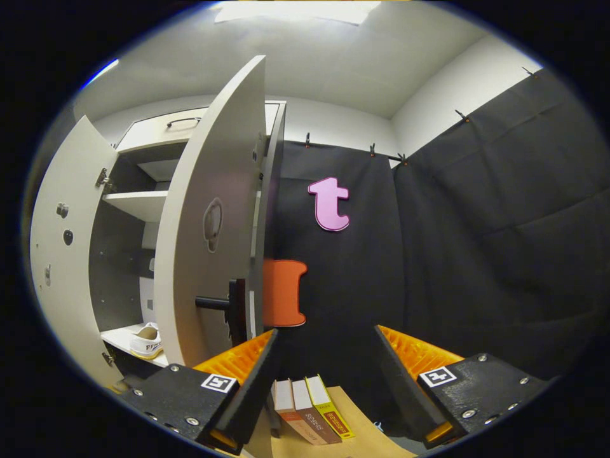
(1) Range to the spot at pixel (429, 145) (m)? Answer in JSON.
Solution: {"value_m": 0.796}
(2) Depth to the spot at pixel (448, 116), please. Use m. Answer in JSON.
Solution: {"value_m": 1.004}
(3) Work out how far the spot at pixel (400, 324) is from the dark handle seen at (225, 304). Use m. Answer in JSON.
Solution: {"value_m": 0.879}
